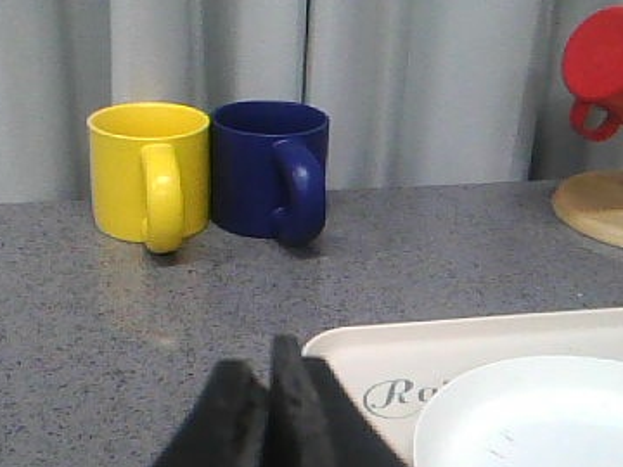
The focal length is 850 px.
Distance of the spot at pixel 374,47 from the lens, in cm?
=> about 67.8 cm
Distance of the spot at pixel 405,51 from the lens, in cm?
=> about 69.1 cm
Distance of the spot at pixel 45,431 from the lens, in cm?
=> about 41.3 cm
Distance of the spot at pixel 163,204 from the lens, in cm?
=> about 55.5 cm
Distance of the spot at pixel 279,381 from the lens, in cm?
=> about 11.4 cm
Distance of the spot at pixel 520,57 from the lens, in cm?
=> about 69.1 cm
